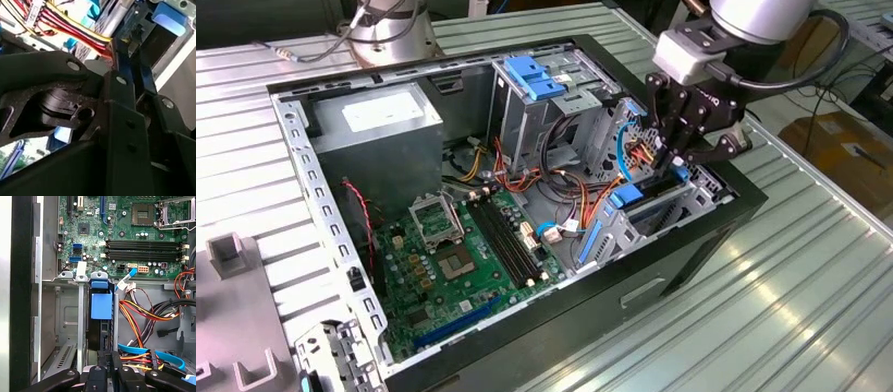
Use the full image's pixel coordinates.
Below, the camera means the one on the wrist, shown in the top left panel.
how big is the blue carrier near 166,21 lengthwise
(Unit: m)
0.017
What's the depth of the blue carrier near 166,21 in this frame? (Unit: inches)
6.0
